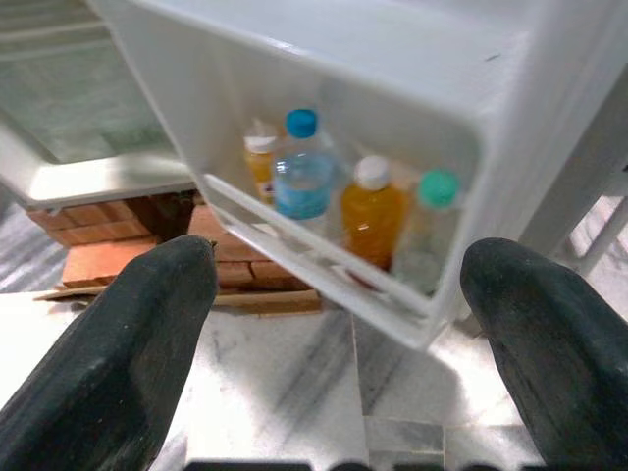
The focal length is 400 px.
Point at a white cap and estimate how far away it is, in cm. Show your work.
Location: (372, 173)
Endpoints: (354, 173), (389, 173)
Size in the image = 389 - 354 = 35 px
Physical size ≈ 3.1 cm
Depth = focal length · physical size / size in the image = 400 · 3.1 / 35 = 35.4 cm
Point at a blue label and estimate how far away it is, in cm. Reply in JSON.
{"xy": [301, 201], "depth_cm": 42.4}
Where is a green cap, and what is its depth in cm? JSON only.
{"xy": [439, 187], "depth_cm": 32.4}
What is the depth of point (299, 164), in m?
0.405
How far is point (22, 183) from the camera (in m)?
0.715
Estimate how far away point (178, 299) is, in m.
0.076
